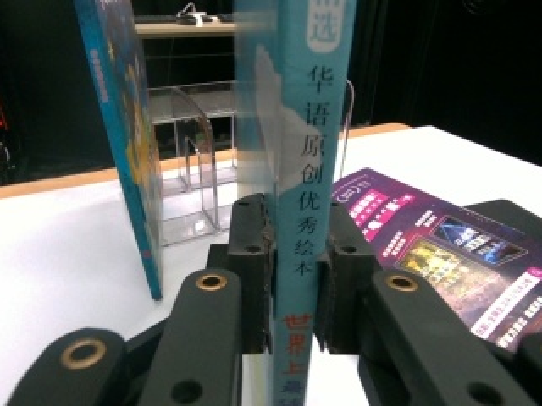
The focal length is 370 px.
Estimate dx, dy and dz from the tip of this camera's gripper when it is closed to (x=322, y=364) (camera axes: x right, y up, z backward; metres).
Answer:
(0.033, -0.108, -0.150)

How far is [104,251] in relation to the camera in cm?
35.7

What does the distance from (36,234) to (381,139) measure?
541 millimetres

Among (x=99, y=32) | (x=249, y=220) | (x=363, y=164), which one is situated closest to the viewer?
(x=249, y=220)

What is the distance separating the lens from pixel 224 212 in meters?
0.425

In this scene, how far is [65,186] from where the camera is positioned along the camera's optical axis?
490 millimetres

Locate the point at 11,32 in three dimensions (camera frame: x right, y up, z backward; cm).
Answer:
(-114.5, 75.1, -153.4)

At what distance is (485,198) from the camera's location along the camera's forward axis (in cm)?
48.0

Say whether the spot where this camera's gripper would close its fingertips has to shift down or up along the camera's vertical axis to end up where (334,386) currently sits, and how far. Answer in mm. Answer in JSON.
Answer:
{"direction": "down", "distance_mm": 117}

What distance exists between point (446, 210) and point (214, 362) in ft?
1.177

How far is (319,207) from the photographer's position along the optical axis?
7.5cm

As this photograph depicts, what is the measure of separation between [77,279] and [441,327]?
333mm

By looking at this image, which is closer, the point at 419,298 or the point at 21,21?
the point at 419,298

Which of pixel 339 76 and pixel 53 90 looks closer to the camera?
pixel 339 76

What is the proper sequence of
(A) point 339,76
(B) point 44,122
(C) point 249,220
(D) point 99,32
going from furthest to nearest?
1. (B) point 44,122
2. (D) point 99,32
3. (C) point 249,220
4. (A) point 339,76

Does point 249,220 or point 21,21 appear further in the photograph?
point 21,21

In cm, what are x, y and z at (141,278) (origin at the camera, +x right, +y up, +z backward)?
(-11.8, -6.9, -32.7)

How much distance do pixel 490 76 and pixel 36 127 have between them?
2008mm

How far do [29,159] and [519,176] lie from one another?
2065 mm

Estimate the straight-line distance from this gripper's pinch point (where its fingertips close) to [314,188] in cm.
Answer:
4.1

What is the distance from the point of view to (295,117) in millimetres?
66

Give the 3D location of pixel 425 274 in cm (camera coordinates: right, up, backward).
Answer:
(12.0, -5.6, -29.3)

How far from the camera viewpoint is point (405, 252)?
315 mm

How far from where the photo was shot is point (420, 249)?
315 millimetres

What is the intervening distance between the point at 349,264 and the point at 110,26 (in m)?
0.235

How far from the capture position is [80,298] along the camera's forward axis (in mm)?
301

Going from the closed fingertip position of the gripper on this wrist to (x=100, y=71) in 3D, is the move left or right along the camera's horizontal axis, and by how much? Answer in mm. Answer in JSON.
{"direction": "left", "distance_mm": 101}
